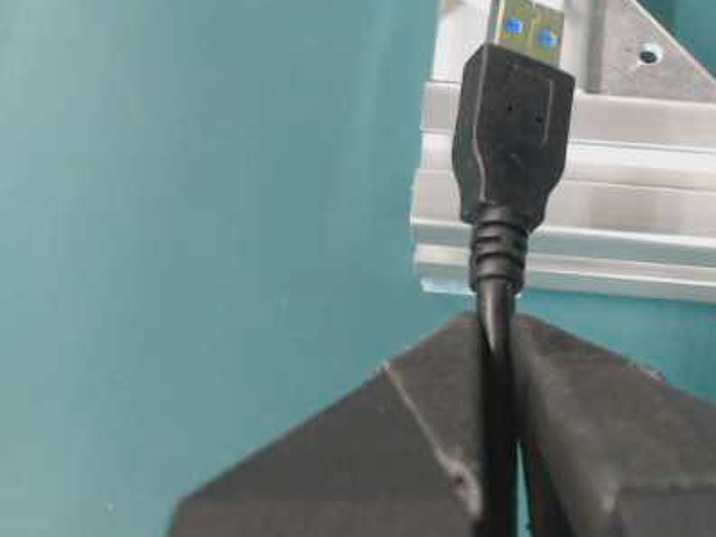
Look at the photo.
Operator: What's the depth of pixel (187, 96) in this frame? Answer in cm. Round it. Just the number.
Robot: 26
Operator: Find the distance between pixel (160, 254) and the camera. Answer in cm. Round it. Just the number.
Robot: 25
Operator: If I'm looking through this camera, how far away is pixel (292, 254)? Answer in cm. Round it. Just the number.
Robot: 25
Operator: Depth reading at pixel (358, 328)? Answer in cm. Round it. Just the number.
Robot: 24
